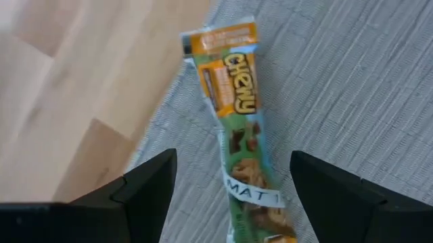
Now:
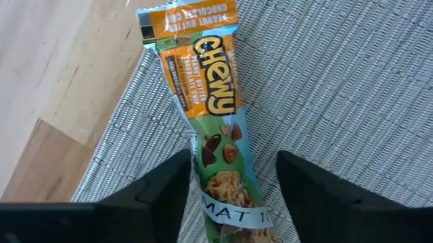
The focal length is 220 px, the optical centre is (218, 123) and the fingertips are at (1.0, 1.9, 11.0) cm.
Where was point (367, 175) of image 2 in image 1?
[366, 167]
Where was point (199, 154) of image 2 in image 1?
[227, 145]
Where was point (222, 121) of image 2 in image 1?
[246, 119]
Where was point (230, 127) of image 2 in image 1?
[251, 124]
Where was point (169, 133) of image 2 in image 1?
[199, 130]
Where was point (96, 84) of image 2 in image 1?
[141, 90]
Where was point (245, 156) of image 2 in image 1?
[263, 148]
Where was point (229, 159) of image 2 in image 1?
[251, 149]
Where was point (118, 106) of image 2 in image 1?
[158, 107]
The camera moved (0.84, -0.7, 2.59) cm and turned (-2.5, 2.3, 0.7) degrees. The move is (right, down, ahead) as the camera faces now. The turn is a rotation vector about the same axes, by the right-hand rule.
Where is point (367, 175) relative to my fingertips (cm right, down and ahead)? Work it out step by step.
Same point in image 1: (366, 167)
Lens distortion: small
Without the rotation = (366, 167) rotated by (2.5, -2.3, -0.7) degrees = (353, 154)
Parallax in y = 154 − 175 = -21 px
Pixels from centre = 154 − 123 = 31 px
Depth = (focal length × move down − pixels from centre × move ahead) / parallax = (220 × (-0.7) − 31 × 2.59) / (-21) = (-154 − 80.29) / (-21) = -234.29 / (-21) = 11.2 cm
Right of the camera ≈ 7.8 cm
Down from the camera ≈ 2.7 cm
From the fingertips = (right, down, depth) − fingertips = (7.8, 2.7, 11.2) − (1.0, 1.9, 11.0) = (6.8, 0.8, 0.2) cm
Between the fingers? no
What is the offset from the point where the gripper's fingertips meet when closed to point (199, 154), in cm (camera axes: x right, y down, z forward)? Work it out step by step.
Same point in image 1: (227, 145)
Lens distortion: small
Without the rotation = (227, 145) rotated by (2.5, -2.3, -0.7) degrees = (218, 135)
Parallax in x = 218 − 199 = 19 px
Pixels from centre = 218 − 218 = 0 px
Depth = (focal length × move right − pixels from centre × move ahead) / parallax = (220 × 0.84 − 0 × 2.59) / 19 = (184.8 − 0) / 19 = 184.8 / 19 = 9.7 cm
Right of the camera = (x − centre x) × depth / focal length = (199 − 218) × 9.7 / 220 = -0.8 cm
Down from the camera = (y − centre y) × depth / focal length = (154 − 123) × 9.7 / 220 = 1.4 cm
From the fingertips = (right, down, depth) − fingertips = (-0.8, 1.4, 9.7) − (1.0, 1.9, 11.0) = (-1.8, -0.5, -1.3) cm
Between the fingers? yes
